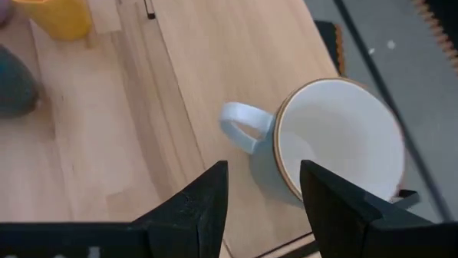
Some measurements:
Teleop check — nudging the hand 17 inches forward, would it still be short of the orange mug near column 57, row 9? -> No.
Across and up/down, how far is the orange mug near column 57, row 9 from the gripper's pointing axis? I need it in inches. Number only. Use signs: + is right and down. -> [-10.6, -3.4]
